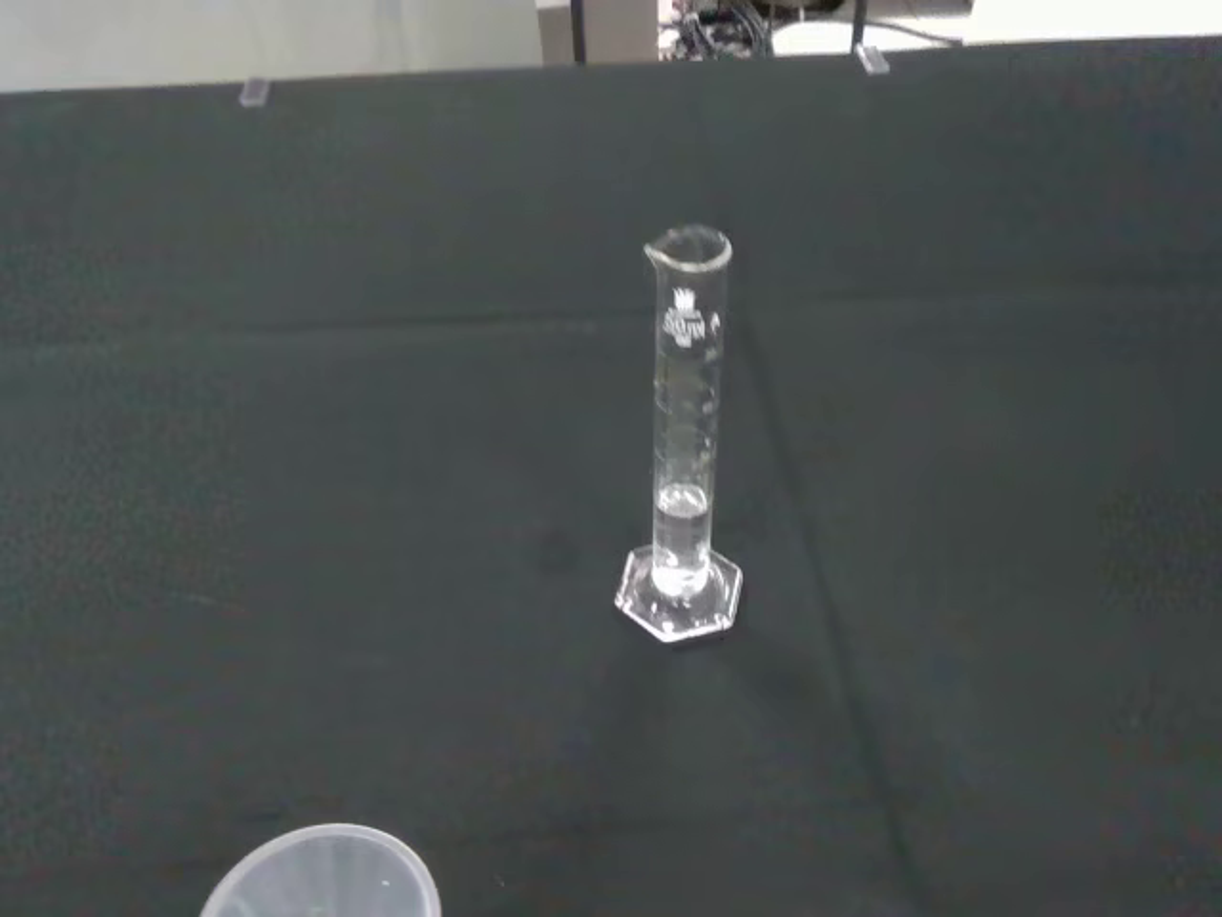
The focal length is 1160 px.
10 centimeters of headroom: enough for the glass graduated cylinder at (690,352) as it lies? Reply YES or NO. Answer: NO
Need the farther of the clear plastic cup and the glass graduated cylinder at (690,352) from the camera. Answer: the glass graduated cylinder
